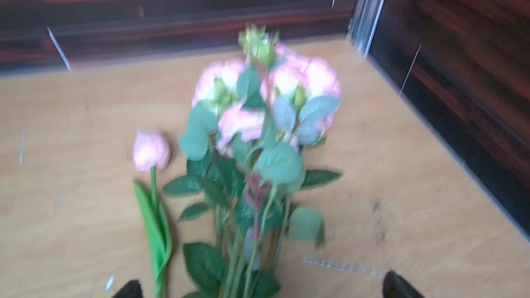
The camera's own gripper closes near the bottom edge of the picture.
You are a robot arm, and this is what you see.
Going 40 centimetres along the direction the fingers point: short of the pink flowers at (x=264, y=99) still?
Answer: Nope
